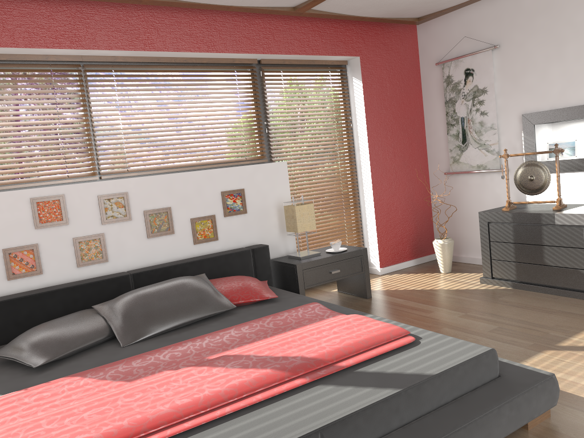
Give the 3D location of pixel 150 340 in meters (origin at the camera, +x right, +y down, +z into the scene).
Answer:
(-0.77, 0.66, 2.75)

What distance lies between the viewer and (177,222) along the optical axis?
3737 mm

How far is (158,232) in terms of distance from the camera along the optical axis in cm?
366

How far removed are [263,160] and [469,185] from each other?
80.0 inches

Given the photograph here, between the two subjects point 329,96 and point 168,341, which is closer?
point 168,341

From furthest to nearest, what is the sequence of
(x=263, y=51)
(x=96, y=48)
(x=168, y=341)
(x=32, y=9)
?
(x=263, y=51) → (x=96, y=48) → (x=32, y=9) → (x=168, y=341)

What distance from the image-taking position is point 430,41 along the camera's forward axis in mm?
5027

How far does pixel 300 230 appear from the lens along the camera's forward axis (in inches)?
156

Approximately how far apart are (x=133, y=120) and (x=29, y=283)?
141 cm

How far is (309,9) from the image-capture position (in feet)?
13.4

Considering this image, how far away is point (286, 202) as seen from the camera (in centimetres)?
410

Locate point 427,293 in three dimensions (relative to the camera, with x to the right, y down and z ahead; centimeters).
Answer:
(111, 61, 413)

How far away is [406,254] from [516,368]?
3.00 metres

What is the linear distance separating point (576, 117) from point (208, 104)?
2.93m

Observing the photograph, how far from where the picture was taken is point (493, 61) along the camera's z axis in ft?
14.7

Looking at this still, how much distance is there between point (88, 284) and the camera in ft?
10.6

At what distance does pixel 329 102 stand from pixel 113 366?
3268 mm

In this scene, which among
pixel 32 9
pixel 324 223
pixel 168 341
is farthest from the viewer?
pixel 324 223

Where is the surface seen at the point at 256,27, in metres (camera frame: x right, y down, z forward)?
(-0.29, -1.57, 4.16)

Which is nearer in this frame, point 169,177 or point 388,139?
point 169,177

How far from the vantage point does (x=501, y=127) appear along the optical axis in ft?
14.8

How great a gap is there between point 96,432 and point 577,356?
2369 mm

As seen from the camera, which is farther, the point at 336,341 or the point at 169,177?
the point at 169,177
